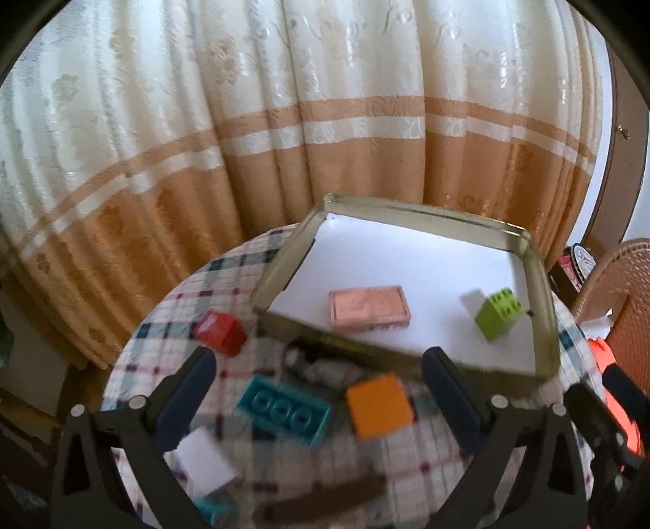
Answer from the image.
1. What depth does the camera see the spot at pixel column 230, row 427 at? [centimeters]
18.1 centimeters
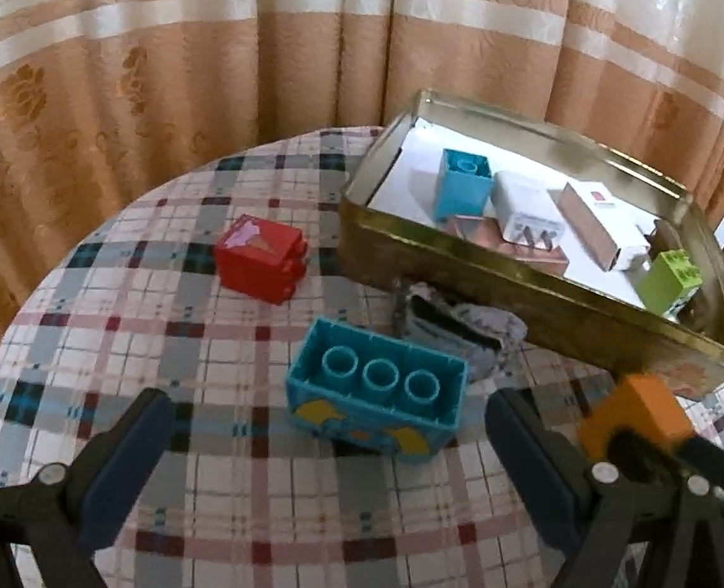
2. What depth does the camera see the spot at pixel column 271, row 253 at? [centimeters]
19.0 centimeters
